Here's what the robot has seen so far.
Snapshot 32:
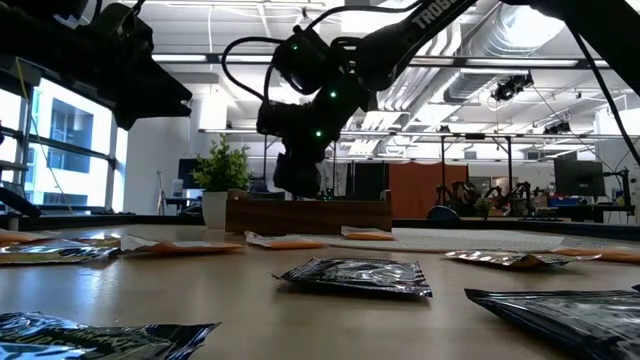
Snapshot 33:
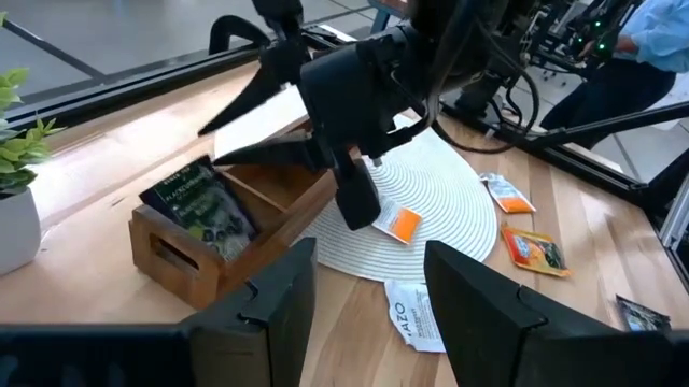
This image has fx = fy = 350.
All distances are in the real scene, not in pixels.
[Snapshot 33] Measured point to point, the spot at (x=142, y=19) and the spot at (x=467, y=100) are 292.7 centimeters apart.
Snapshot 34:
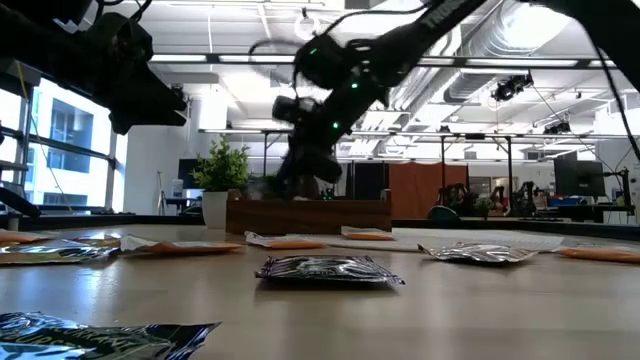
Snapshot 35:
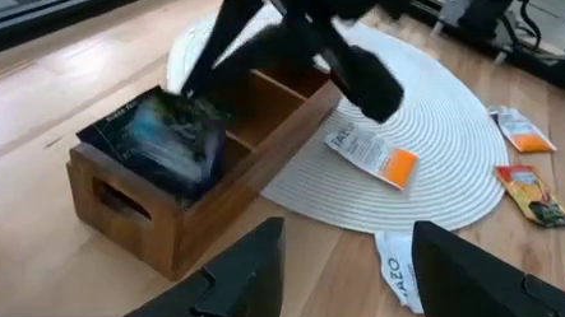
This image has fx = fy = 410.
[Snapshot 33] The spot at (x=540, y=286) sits 38.6 centimeters from the camera.
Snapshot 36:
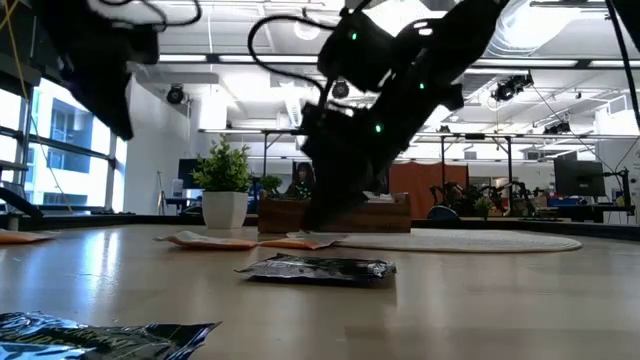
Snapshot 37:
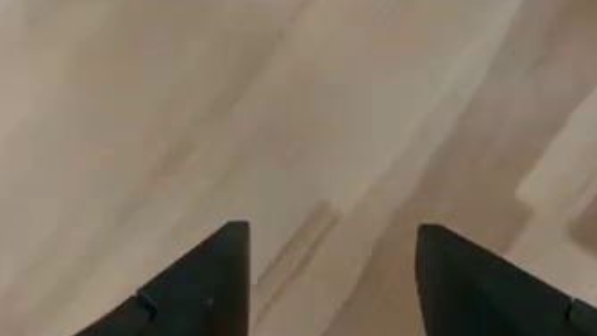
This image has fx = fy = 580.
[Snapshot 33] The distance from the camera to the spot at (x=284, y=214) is 27.9 centimeters.
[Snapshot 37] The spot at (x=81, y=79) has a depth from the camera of 24.5 centimeters.
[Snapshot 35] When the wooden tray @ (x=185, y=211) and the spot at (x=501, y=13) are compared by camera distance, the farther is the spot at (x=501, y=13).
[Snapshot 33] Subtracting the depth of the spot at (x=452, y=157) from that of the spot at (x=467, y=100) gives 12.9 centimeters.
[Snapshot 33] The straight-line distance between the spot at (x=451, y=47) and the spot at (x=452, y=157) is 36.4 centimeters.
